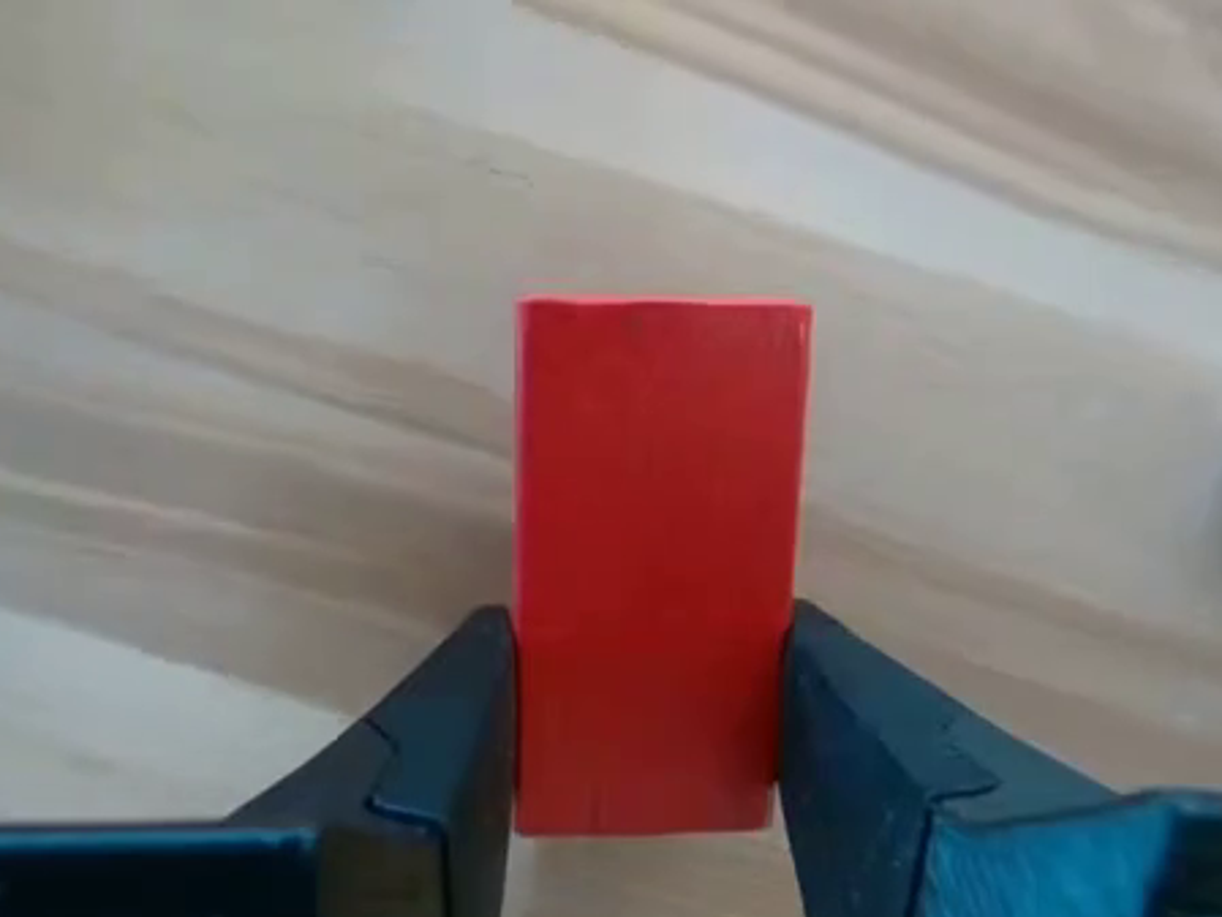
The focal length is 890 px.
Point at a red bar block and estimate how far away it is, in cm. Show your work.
Pixel: (662, 379)
Endpoints: (655, 833), (664, 300)
Apparent size = √((664 − 655)² + (833 − 300)²) = 533 px
Actual size ≈ 5.8 cm
Depth = focal length × actual size / apparent size = 890 × 5.8 / 533 = 9.7 cm
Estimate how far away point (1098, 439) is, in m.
0.129
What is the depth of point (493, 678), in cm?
8.5
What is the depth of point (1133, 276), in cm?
12.7
